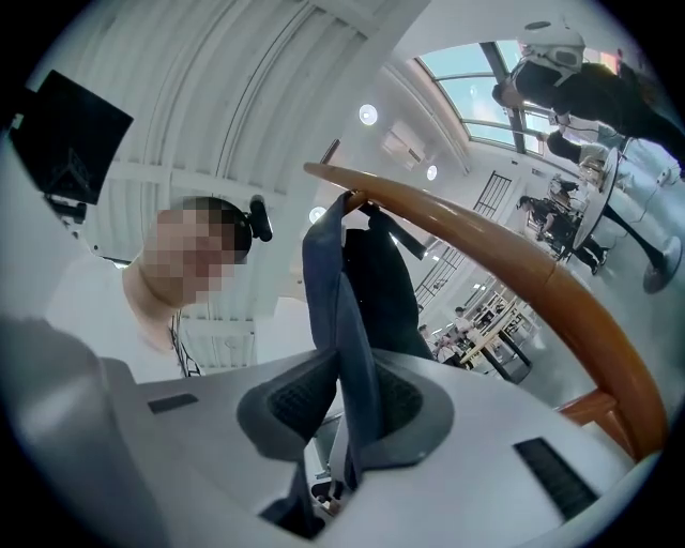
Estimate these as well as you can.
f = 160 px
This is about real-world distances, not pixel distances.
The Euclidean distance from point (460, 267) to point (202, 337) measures 7.68 m.
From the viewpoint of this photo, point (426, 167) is 4.92 m away.
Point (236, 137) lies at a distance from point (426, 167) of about 6.11 m.
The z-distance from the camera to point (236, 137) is 1.03 m.
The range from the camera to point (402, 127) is 3.76 m.
